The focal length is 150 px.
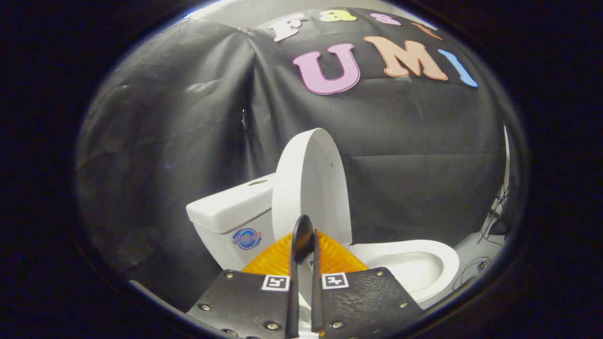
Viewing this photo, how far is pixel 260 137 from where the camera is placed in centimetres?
66.4

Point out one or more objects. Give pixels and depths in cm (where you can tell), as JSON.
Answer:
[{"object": "toilet lid", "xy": [310, 188]}, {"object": "bowl", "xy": [414, 266], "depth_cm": 29.3}, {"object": "tank", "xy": [231, 212], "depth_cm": 17.6}]

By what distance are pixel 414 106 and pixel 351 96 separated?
271 millimetres

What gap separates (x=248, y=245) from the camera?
191 mm

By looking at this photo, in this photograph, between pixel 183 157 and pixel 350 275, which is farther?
pixel 183 157

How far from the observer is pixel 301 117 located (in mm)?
676

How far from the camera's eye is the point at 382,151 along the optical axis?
546 mm

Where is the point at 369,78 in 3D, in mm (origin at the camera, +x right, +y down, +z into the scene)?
(272, -472, 490)

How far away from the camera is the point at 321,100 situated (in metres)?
0.618

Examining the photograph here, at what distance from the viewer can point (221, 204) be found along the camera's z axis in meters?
0.181

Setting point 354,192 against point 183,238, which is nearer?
point 183,238

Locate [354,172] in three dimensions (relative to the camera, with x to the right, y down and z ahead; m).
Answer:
(0.203, -0.017, 0.619)

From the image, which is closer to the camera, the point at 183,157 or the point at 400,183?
the point at 183,157

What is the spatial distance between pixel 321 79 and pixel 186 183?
0.746 metres

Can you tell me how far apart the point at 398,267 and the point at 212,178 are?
692mm

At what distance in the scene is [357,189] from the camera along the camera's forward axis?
62.8 centimetres

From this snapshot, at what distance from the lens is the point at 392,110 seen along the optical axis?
0.490 m

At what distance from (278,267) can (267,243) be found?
0.158 meters
